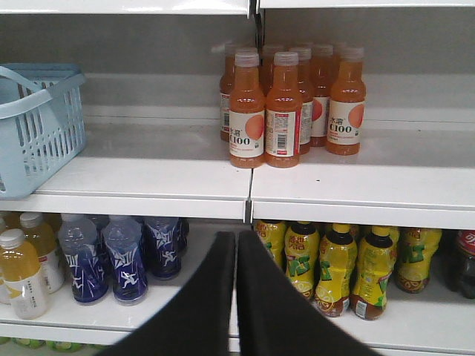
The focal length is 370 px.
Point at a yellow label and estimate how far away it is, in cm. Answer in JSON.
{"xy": [300, 246], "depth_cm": 69.5}
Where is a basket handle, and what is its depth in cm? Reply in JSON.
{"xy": [22, 81], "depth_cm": 53.1}
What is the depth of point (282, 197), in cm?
56.8
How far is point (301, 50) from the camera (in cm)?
64.6
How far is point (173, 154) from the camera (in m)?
0.72
